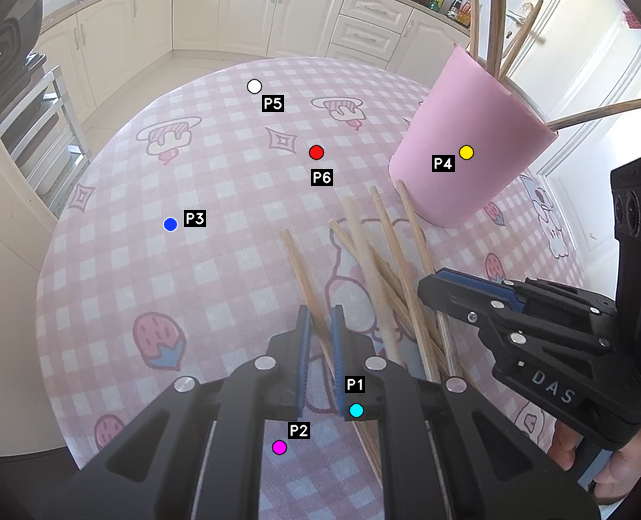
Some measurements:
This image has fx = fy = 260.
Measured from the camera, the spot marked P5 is 19.8 cm away.
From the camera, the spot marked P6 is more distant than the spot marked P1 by 10.9 cm.
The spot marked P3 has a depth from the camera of 12.9 cm.
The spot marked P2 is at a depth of 9.8 cm.
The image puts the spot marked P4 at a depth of 12.0 cm.
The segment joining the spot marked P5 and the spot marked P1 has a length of 25.4 cm.
